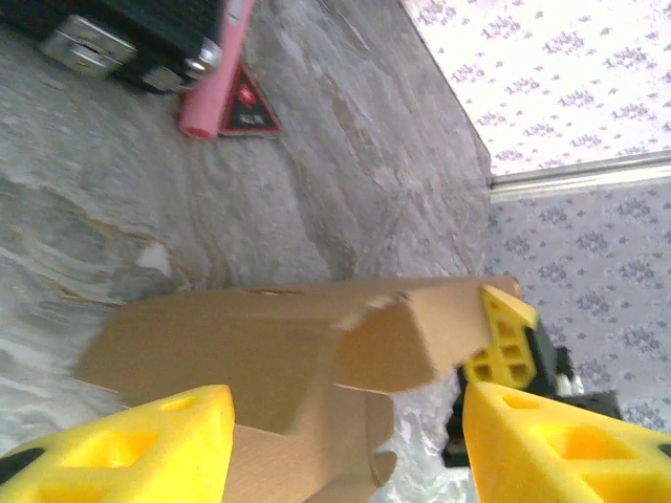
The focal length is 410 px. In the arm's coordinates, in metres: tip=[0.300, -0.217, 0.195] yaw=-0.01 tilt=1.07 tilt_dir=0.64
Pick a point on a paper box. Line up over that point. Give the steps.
Paper box: at (310, 356)
Where the gripper would land: (38, 349)
Error right in the image ~ 0.024 m
Error up in the image ~ 0.006 m
Image right, in the arm's axes = (cos(yaw), sin(yaw)) = (cos(-0.01), sin(-0.01)) = (1.000, -0.010)
Image up, in the arm's axes = (-sin(yaw), cos(yaw)) = (0.010, 1.000)
Move = error right * image right + error up * image up = 0.024 * (1.000, -0.010) + 0.006 * (0.010, 1.000) = (0.024, 0.006) m
Goal = tip + move = (0.300, -0.217) + (0.024, 0.006) = (0.324, -0.211) m
Length of the move = sqrt(0.024**2 + 0.006**2) = 0.025 m
Lined up before moving (within 0.02 m)? 0.025 >= 0.02, so no
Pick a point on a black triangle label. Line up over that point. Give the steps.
Black triangle label: at (250, 115)
Where the gripper would land: (38, 349)
Error right in the image ~ 0.117 m
Error up in the image ~ 0.158 m
Image right, in the arm's axes = (cos(yaw), sin(yaw)) = (cos(-0.01), sin(-0.01)) = (1.000, -0.010)
Image up, in the arm's axes = (-sin(yaw), cos(yaw)) = (0.010, 1.000)
Move = error right * image right + error up * image up = 0.117 * (1.000, -0.010) + 0.158 * (0.010, 1.000) = (0.119, 0.157) m
Goal = tip + move = (0.300, -0.217) + (0.119, 0.157) = (0.419, -0.060) m
Length of the move = sqrt(0.119**2 + 0.157**2) = 0.197 m
Lined up before moving (within 0.02 m)? 0.197 >= 0.02, so no
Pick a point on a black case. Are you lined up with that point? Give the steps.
Black case: at (157, 44)
Where the gripper would land: (38, 349)
Error right in the image ~ 0.017 m
Error up in the image ~ 0.142 m
Image right, in the arm's axes = (cos(yaw), sin(yaw)) = (cos(-0.01), sin(-0.01)) = (1.000, -0.010)
Image up, in the arm's axes = (-sin(yaw), cos(yaw)) = (0.010, 1.000)
Move = error right * image right + error up * image up = 0.017 * (1.000, -0.010) + 0.142 * (0.010, 1.000) = (0.018, 0.142) m
Goal = tip + move = (0.300, -0.217) + (0.018, 0.142) = (0.318, -0.075) m
Length of the move = sqrt(0.018**2 + 0.142**2) = 0.143 m
Lined up (within 0.02 m)? 0.143 >= 0.02, so no
